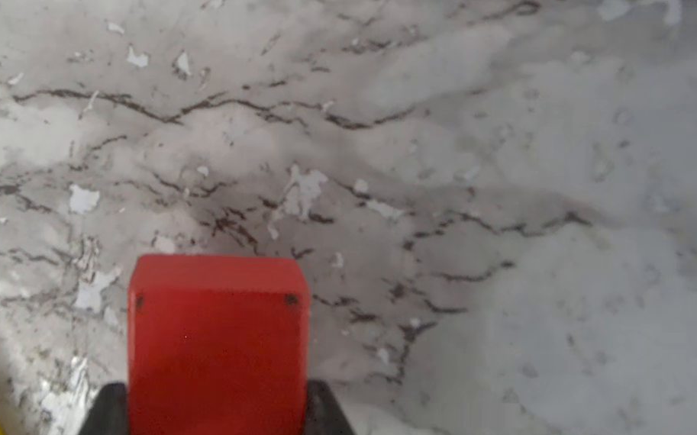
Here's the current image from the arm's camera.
please estimate depth for the red block @ column 217, row 345
Tell me briefly.
8.0 cm, roughly.
Would you say the spot at pixel column 266, row 143 sits under 20 cm away from the camera?
yes
Tell me the distance from the viewpoint to the spot at pixel column 571, row 389. Tell me briefly.
I'd say 13.3 cm.
Please tell me the depth of the spot at pixel column 336, row 187 as seen from the camera. Tell me briefly.
It's 11.4 cm away.
please estimate depth for the spot at pixel column 368, row 207
Tell me briefly.
Looks like 11.6 cm.
